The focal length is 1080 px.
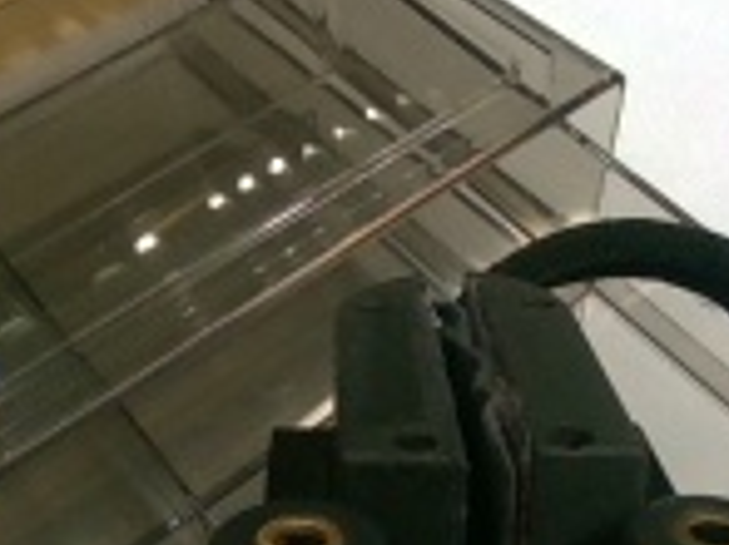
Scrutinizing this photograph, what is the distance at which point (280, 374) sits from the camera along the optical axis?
0.239 meters

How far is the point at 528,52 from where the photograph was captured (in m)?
0.156

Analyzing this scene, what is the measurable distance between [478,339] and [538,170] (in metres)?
0.069

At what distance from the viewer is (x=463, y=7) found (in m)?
0.164

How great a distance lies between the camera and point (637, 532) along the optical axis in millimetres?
72

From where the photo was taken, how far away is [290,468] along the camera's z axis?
0.283 ft

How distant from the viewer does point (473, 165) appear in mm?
146

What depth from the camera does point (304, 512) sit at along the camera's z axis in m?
0.073

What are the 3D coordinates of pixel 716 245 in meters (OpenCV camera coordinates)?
(0.031, -0.002, 0.095)

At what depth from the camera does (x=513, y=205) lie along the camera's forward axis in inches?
6.35

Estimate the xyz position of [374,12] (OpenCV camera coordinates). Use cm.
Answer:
(0.1, -4.3, 17.9)

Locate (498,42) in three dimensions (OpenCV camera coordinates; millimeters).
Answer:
(19, -33, 159)

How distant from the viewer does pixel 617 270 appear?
9.8 centimetres
